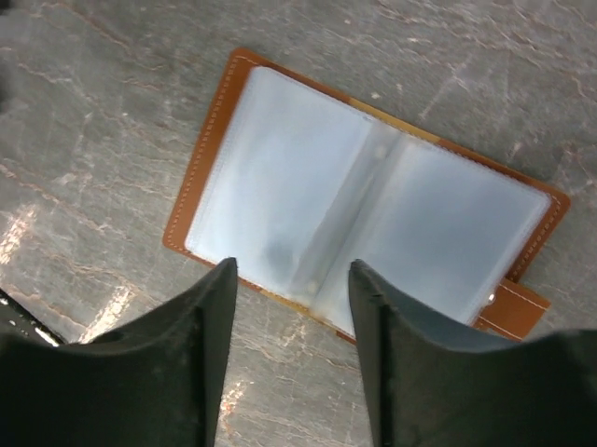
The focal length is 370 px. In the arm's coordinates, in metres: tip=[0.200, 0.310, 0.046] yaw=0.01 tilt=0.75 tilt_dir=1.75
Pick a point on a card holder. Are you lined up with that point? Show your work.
Card holder: at (297, 263)
Spot straight below the gripper: (299, 254)
Error right in the image ≈ -0.002 m
Error up in the image ≈ -0.004 m
Image right, in the arm's axes = (cos(yaw), sin(yaw)) = (cos(0.01), sin(0.01)) = (1.000, 0.010)
Image up, in the arm's axes = (-sin(yaw), cos(yaw)) = (-0.010, 1.000)
Move = error right × image right + error up × image up = -0.002 × (1.000, 0.010) + (-0.004) × (-0.010, 1.000) = (-0.002, -0.004) m
Goal = tip + move = (0.200, 0.310) + (-0.002, -0.004) = (0.198, 0.306) m
Length of the move = √((-0.002)² + (-0.004)²) = 0.004 m
Lined up (within 0.02 m)? 0.004 < 0.02, so yes
